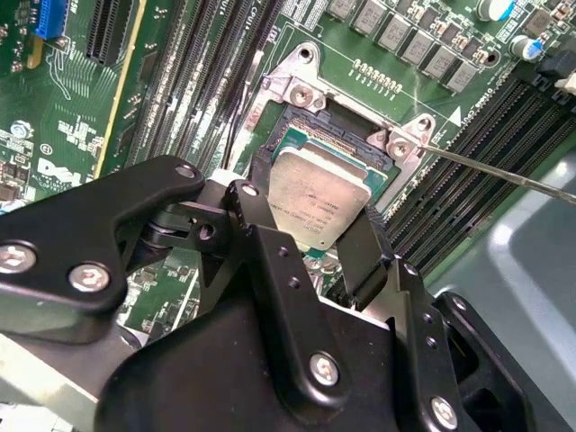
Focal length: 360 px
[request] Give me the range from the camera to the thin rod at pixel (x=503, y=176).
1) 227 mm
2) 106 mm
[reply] 2
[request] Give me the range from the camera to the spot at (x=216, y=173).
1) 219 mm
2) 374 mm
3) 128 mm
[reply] 3
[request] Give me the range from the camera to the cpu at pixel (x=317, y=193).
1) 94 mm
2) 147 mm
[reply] 2
